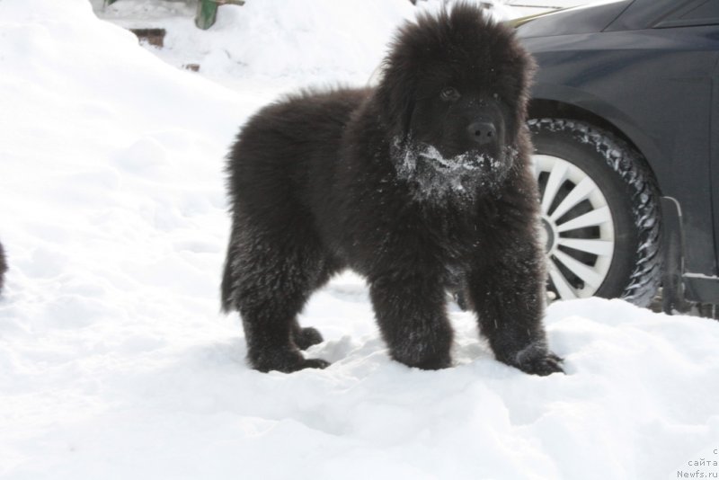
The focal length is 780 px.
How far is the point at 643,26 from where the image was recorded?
350cm

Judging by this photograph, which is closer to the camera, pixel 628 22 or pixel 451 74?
pixel 451 74

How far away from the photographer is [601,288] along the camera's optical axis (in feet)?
11.8

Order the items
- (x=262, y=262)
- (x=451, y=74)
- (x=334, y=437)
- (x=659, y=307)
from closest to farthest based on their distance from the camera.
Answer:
1. (x=334, y=437)
2. (x=451, y=74)
3. (x=262, y=262)
4. (x=659, y=307)

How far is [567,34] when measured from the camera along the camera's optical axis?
12.4 ft

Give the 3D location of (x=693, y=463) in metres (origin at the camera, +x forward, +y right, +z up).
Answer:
(2.09, 0.90, -0.60)

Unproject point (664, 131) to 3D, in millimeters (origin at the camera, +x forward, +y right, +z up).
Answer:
(3344, 1311, 465)

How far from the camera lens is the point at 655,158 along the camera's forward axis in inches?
133

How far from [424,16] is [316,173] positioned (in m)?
0.75

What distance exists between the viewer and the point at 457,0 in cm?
295

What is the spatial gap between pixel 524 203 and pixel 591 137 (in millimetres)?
904

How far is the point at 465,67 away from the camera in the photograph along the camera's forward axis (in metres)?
2.76

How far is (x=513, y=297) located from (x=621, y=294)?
2.77ft

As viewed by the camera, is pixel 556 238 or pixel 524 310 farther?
pixel 556 238

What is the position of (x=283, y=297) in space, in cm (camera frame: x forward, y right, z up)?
(335, -33, -25)

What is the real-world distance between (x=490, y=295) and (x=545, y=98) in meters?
1.20

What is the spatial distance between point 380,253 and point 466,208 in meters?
0.36

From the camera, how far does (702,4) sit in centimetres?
335

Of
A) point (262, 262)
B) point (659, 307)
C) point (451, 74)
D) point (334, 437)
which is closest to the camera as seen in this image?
point (334, 437)

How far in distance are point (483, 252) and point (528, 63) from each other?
729mm

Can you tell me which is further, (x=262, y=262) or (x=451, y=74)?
(x=262, y=262)

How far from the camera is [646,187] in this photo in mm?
3506

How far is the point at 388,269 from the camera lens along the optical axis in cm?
281
